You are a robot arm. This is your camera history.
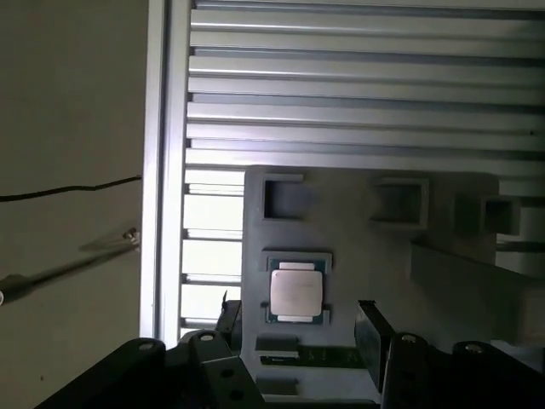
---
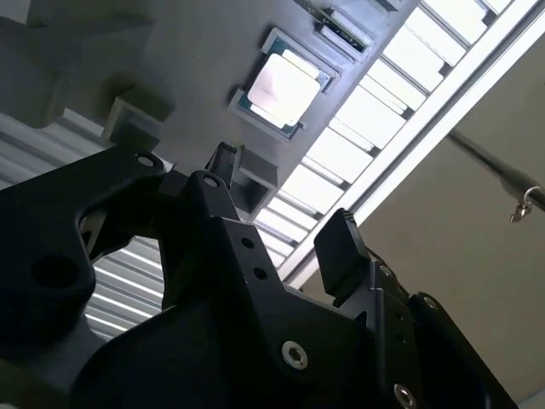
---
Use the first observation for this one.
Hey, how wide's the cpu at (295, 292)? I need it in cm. Maybe 4.2 centimetres.
